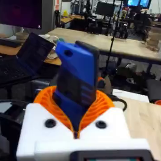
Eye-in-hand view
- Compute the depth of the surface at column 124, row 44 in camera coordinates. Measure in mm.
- 2482 mm
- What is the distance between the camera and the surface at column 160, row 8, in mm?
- 5772 mm
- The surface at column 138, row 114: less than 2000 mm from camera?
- yep
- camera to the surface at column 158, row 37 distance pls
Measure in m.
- 2.33 m
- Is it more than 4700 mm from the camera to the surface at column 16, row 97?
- nope
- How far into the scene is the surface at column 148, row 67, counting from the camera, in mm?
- 3059 mm
